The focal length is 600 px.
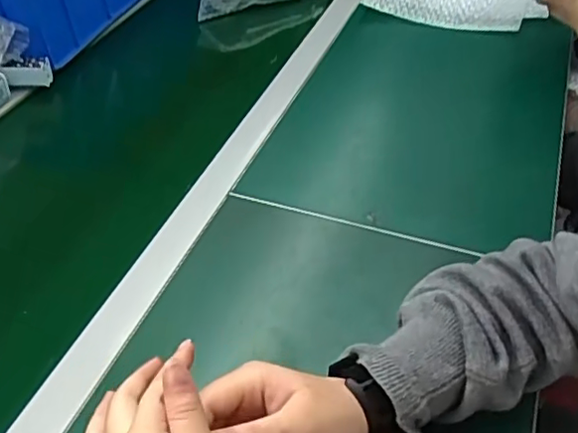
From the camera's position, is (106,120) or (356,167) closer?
(356,167)

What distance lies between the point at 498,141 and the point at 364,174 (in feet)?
0.65

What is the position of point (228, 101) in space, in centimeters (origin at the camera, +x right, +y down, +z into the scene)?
(-11.3, -21.5, 111.3)

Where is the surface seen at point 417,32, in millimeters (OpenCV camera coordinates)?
(172, -248, 817)

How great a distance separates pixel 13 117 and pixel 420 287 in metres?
0.62

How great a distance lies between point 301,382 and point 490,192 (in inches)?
25.94

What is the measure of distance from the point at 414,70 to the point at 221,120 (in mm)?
454

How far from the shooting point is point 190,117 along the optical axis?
44.71 inches

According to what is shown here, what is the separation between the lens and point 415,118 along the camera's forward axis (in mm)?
860

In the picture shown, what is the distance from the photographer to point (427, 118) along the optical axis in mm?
863

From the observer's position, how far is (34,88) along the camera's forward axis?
2.586 feet

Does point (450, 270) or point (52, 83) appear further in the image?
point (52, 83)

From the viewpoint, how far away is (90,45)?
88.0 centimetres

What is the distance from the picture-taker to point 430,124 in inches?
34.23

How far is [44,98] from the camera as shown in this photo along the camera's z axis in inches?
32.09

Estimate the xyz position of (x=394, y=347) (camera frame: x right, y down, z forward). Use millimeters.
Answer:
(67, 83, 387)

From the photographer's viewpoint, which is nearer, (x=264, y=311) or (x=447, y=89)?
(x=264, y=311)

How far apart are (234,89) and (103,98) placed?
0.23 m

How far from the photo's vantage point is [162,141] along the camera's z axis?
1.17m

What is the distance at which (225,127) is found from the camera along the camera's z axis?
1178mm

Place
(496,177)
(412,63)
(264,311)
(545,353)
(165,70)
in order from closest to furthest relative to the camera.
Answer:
(545,353) < (264,311) < (412,63) < (496,177) < (165,70)

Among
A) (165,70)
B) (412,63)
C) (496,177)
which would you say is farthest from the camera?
(165,70)

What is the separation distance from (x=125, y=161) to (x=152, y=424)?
97.3 cm
